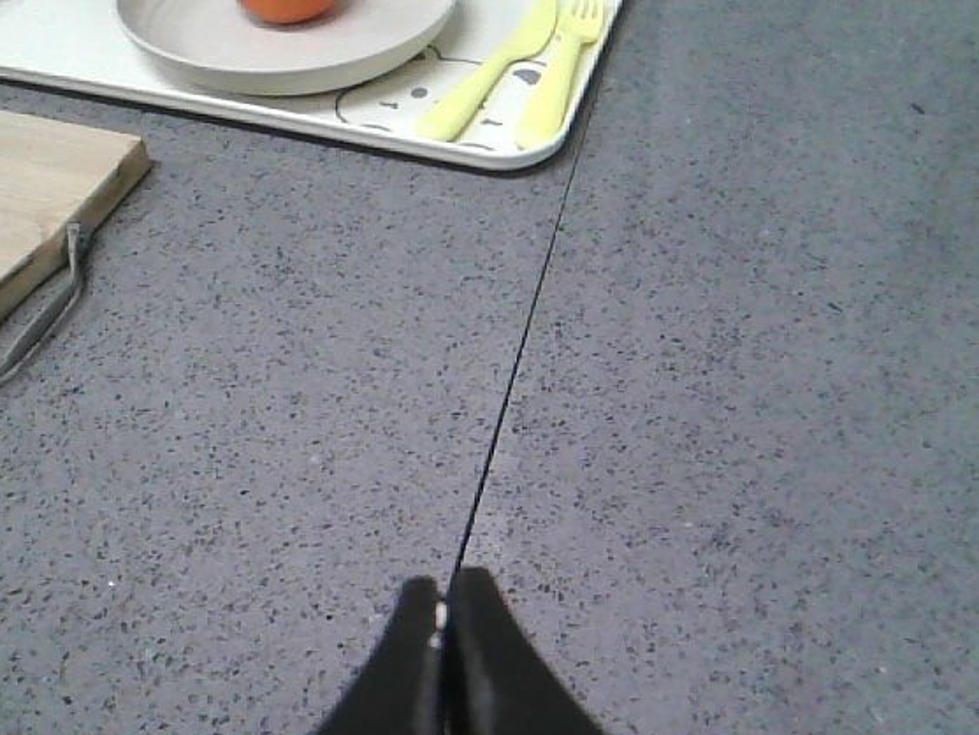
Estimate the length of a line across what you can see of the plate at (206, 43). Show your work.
Physical span ≈ 15.1 cm
Edge pixels: (139, 47), (424, 47)
Span in pixels = 424 - 139 = 285 px
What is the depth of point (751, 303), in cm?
37.4
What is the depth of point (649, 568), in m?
0.292
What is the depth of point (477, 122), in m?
0.455
